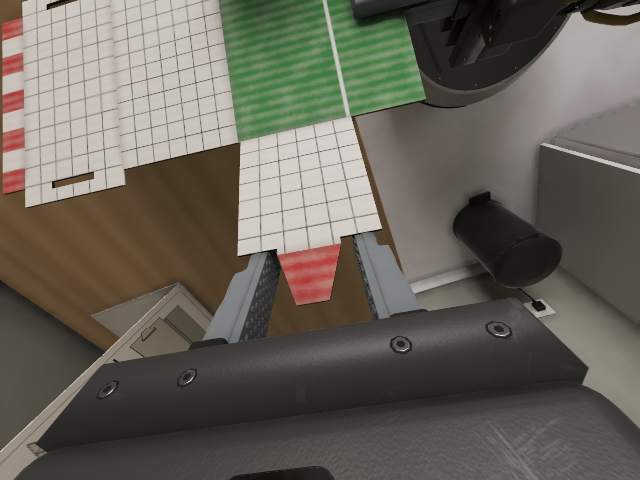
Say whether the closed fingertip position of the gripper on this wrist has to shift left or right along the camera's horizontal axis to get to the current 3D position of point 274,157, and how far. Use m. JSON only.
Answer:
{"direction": "left", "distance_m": 0.026}

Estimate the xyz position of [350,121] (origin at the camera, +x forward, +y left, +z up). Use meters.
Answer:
(0.170, -0.020, 0.079)

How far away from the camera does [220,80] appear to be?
18.6 centimetres

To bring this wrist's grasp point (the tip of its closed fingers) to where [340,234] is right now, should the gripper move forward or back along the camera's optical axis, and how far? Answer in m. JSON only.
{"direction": "back", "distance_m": 0.019}

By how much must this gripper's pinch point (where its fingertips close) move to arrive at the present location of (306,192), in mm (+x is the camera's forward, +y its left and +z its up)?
(-3, 5, 32)

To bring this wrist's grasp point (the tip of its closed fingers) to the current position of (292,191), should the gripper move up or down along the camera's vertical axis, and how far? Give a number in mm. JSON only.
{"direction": "up", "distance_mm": 33}

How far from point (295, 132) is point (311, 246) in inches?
3.44

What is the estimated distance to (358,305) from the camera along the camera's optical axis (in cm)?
46.0

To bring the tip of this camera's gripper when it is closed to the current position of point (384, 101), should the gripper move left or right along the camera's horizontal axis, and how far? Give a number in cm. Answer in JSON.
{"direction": "right", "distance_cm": 4.6}

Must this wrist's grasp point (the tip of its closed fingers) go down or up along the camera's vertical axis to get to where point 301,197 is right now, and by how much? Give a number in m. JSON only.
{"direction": "up", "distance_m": 0.029}

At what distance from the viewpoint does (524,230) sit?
98.0cm

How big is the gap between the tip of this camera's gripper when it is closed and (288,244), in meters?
0.022

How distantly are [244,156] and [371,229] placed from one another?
101mm

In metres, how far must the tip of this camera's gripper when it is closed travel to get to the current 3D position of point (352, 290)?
0.305

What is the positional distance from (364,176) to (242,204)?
0.243ft

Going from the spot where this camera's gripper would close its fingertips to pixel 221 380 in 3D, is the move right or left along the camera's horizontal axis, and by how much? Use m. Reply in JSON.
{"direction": "left", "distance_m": 0.019}

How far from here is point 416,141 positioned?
1079mm

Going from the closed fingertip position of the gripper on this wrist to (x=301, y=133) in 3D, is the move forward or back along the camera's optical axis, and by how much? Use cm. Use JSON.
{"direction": "forward", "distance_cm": 1.9}

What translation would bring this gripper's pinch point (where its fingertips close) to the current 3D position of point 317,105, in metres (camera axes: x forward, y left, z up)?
(0.023, -0.001, 0.097)

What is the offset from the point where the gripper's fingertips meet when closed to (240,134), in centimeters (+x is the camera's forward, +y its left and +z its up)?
(2.7, 5.3, 7.9)
